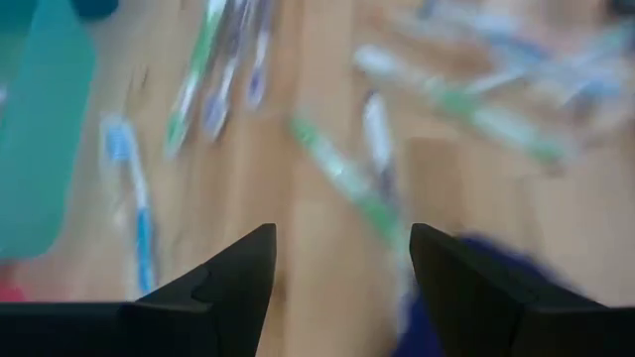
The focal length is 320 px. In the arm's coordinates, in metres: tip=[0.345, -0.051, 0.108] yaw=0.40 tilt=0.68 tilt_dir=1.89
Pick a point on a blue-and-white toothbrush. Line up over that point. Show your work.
Blue-and-white toothbrush: at (120, 140)
Going straight down, the gripper lands at: (324, 265)
Error right in the image ~ -0.150 m
Error up in the image ~ 0.086 m
Image right, in the arm's axes = (cos(yaw), sin(yaw)) = (cos(0.40), sin(0.40)) = (0.921, 0.389)
Image up, in the arm's axes = (-sin(yaw), cos(yaw)) = (-0.389, 0.921)
Move = error right * image right + error up * image up = -0.150 * (0.921, 0.389) + 0.086 * (-0.389, 0.921) = (-0.172, 0.021) m
Target = tip + move = (0.345, -0.051) + (-0.172, 0.021) = (0.173, -0.030) m
Length of the move = sqrt((-0.172)**2 + 0.021**2) = 0.173 m
Lined up to begin with (within 0.02 m)? 0.173 >= 0.02, so no
